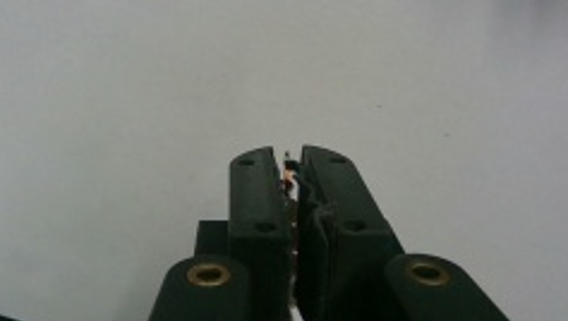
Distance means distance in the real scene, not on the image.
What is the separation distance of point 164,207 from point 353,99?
0.089m

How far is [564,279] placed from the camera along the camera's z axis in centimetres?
18.4

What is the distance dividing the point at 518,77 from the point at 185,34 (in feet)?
0.474

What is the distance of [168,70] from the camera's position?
212mm

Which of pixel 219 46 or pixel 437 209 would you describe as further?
pixel 219 46

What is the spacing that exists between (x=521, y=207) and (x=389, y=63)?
0.257 feet

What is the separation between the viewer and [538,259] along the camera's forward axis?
0.187 m

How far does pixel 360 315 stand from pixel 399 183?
12.2 cm

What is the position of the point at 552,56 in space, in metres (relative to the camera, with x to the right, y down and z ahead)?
(0.118, -0.046, 0.243)

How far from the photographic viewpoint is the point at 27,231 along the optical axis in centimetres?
16.6

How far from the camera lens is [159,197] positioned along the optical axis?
0.590 feet

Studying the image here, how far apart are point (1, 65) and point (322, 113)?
0.132 meters

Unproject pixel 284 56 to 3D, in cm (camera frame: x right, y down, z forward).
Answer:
(-0.1, -4.4, 22.4)

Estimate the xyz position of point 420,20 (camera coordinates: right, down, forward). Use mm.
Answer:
(62, -64, 246)

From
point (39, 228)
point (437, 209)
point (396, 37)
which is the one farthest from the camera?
point (396, 37)

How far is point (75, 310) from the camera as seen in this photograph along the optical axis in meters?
0.155

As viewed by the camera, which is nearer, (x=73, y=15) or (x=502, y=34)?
(x=73, y=15)

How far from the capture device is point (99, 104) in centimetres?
19.8

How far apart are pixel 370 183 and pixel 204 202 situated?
0.061 metres

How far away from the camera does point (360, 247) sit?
0.257 ft

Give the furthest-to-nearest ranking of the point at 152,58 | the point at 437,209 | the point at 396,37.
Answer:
1. the point at 396,37
2. the point at 152,58
3. the point at 437,209

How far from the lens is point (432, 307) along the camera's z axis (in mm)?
66

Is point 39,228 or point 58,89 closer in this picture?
point 39,228
